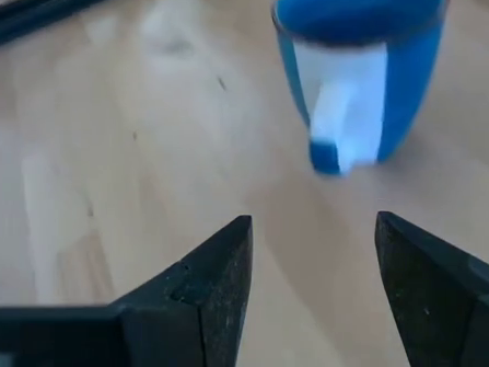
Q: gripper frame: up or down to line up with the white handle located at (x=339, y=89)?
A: Up.
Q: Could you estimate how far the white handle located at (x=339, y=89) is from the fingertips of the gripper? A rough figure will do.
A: ~9 cm.
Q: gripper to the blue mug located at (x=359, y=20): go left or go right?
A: Right.
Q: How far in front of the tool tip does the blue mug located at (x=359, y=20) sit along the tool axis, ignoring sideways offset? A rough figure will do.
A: ~13 cm.
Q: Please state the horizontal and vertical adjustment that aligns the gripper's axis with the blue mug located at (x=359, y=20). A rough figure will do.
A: 3 cm to the right, 6 cm up.
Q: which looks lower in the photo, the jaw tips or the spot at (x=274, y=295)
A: The spot at (x=274, y=295).
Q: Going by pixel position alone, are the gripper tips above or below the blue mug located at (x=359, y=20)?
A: Below.
